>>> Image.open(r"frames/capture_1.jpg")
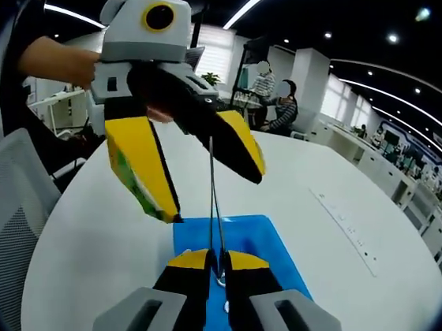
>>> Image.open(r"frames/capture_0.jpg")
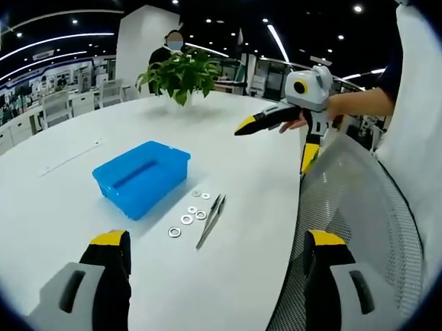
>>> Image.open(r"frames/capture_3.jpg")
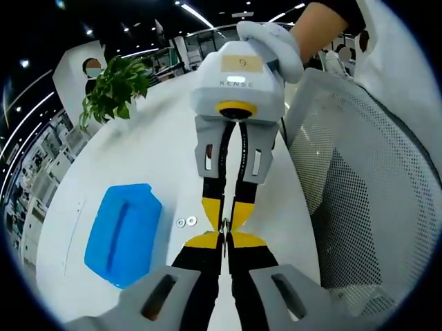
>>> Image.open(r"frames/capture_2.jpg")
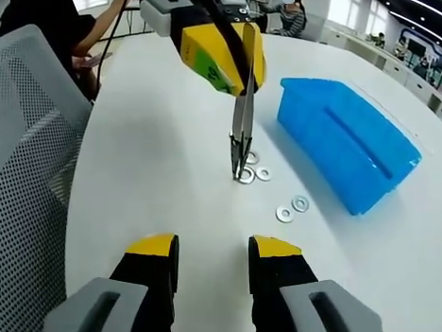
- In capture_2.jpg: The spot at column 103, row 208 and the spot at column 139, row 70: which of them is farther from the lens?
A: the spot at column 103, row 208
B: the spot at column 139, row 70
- B
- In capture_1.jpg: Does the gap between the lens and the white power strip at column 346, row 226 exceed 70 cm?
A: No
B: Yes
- A
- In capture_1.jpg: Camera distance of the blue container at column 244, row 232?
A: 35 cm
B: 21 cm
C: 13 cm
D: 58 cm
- B
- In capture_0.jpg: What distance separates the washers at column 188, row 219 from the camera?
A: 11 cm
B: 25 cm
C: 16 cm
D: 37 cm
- B
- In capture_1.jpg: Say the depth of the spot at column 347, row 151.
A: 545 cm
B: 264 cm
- B
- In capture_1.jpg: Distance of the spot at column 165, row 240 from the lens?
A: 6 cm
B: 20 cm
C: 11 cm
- B
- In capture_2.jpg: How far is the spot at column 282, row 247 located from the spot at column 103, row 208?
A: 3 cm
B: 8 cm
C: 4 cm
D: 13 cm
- D
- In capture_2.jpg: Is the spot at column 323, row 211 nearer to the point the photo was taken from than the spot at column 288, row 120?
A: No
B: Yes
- B
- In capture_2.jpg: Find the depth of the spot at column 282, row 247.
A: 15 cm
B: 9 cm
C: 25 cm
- B
